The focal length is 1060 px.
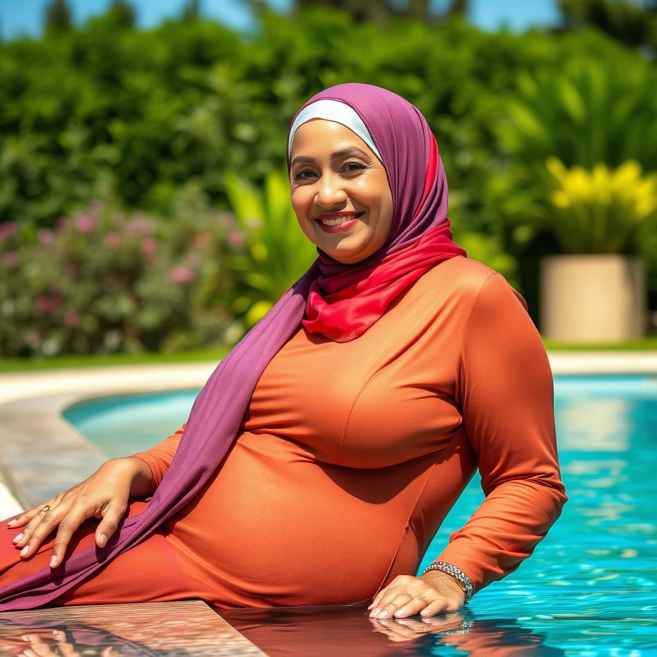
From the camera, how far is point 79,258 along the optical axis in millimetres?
9953

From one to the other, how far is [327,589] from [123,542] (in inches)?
16.5

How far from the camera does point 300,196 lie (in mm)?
2186

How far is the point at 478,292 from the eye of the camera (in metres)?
2.07

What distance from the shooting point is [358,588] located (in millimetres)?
2148

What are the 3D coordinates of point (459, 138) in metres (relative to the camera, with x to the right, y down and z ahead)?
(1.51, -2.19, 12.20)

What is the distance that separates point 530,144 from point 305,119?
33.6 ft

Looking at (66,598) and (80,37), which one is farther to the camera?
(80,37)

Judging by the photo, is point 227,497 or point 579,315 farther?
point 579,315

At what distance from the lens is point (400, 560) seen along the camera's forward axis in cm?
215

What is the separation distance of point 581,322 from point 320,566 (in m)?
9.92

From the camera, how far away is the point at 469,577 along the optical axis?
6.73 feet

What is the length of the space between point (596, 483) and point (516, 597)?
223cm

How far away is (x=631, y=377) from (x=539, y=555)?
509cm

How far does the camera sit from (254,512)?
6.97ft

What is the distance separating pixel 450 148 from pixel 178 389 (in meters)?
5.98

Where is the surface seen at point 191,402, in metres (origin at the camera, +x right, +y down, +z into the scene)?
(-0.97, 0.52, 7.50)

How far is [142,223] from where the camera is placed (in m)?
10.2

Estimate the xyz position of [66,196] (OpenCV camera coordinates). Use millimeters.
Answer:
(-2815, -1423, 11406)

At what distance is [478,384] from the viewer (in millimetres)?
2053

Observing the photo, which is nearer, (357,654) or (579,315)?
(357,654)
